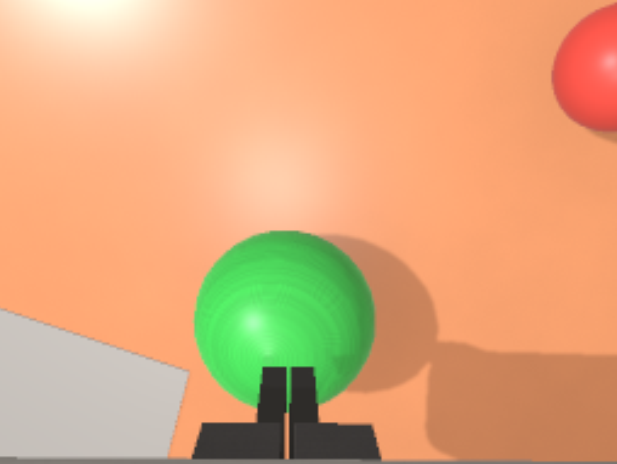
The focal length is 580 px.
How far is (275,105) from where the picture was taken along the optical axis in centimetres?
22.7

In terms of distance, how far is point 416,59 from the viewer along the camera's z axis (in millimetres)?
217

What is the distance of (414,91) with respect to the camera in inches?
8.65

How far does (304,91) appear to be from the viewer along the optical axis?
22.5cm

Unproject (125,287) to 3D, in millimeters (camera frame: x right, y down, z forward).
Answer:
(-81, 25, 254)

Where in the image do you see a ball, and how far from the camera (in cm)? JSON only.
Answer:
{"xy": [285, 314], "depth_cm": 17.9}

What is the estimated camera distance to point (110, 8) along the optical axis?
0.226m

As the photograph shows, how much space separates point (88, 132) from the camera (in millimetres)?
239

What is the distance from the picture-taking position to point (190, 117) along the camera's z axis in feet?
0.762

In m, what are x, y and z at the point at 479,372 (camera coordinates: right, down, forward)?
(0.073, 0.060, 0.243)

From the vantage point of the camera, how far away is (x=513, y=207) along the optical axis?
22.5 cm

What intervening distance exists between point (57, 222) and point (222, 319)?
109 mm
